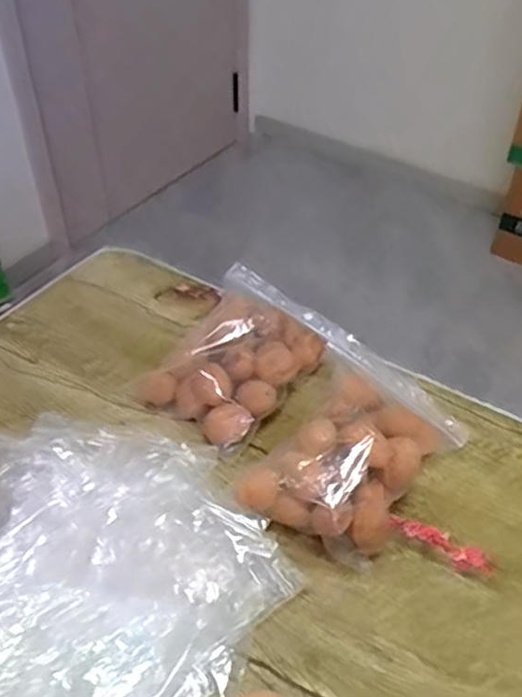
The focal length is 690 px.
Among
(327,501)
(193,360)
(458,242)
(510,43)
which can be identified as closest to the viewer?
(327,501)

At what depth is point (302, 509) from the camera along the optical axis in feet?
1.64

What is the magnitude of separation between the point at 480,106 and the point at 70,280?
144.5 cm

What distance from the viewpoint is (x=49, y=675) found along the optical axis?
1.423ft

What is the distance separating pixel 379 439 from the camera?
513mm

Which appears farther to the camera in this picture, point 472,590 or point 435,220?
point 435,220

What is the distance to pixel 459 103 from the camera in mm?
1871

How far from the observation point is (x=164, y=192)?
212.8 cm

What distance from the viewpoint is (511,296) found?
1727 millimetres

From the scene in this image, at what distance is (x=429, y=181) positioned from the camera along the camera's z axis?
1995 mm

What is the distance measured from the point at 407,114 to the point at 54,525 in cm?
172.8

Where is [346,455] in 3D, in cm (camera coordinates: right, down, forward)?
(6.4, 8.0, 50.6)

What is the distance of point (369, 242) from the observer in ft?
6.60

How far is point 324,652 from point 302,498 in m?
0.11

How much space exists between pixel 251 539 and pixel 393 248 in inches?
62.76

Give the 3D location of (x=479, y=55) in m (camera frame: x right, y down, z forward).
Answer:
(0.553, -0.733, 1.780)

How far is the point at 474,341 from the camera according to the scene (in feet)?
5.45

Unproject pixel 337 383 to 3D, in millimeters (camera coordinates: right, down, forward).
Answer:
(65, 30, 575)

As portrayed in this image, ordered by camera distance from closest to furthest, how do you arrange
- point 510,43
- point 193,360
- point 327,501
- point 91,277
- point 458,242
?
point 327,501, point 193,360, point 91,277, point 510,43, point 458,242

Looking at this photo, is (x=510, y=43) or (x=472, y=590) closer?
(x=472, y=590)

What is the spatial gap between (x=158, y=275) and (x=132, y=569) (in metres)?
0.36

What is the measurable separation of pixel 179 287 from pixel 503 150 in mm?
1398

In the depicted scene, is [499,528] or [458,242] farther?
[458,242]
